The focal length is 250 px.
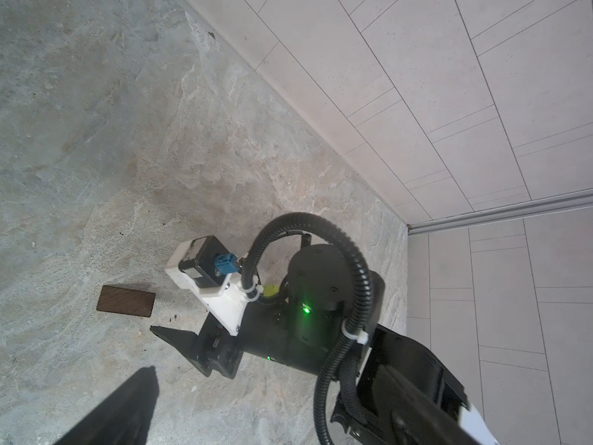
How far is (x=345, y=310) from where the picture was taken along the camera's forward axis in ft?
0.546

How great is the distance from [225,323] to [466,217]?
0.954 metres

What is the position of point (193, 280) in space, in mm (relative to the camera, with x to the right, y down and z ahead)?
(-87, 46, 198)

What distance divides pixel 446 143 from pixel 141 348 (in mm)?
770

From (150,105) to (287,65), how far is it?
0.320 metres

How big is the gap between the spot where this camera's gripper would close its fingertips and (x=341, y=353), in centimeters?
9.2

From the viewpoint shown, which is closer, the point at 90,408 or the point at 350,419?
the point at 350,419

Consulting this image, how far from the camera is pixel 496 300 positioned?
796 millimetres

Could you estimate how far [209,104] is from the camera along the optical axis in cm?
46.2

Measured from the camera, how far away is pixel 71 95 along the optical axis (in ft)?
1.004

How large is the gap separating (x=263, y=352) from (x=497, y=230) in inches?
36.29

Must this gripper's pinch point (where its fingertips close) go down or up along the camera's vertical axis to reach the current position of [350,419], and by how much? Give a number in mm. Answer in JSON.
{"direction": "down", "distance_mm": 85}

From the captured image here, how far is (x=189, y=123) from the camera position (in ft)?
1.394

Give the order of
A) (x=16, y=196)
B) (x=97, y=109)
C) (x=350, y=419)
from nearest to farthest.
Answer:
1. (x=350, y=419)
2. (x=16, y=196)
3. (x=97, y=109)

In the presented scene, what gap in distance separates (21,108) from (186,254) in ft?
0.956

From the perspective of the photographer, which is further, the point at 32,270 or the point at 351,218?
the point at 351,218

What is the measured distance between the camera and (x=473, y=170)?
0.749 meters

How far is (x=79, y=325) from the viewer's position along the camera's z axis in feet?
0.862

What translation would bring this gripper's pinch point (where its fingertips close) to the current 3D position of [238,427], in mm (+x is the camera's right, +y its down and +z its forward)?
(-84, 256, 291)

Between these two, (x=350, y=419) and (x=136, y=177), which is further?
(x=136, y=177)

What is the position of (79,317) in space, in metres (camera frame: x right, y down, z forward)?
(-0.262, 0.106, 0.264)

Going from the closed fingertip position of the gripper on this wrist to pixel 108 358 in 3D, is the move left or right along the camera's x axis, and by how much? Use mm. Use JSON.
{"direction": "left", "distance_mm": 223}

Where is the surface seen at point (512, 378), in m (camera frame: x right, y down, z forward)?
(0.557, 0.382, 0.704)

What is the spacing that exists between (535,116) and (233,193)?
63.9cm

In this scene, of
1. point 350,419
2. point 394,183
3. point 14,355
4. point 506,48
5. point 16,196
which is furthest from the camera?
point 394,183

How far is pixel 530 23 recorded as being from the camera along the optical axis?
462 mm

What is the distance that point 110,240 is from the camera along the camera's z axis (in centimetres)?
30.4
